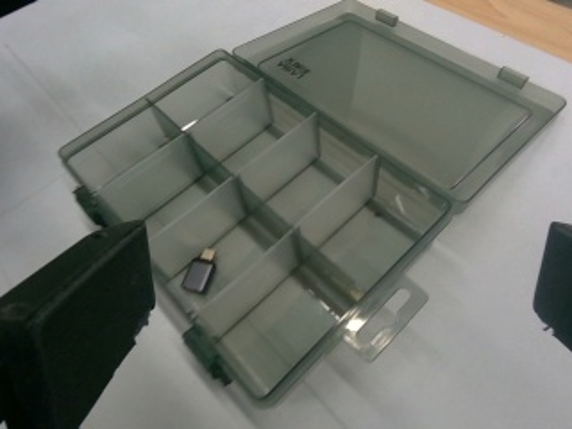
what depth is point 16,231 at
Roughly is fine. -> 27 centimetres
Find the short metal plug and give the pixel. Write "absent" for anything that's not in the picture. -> 199,274
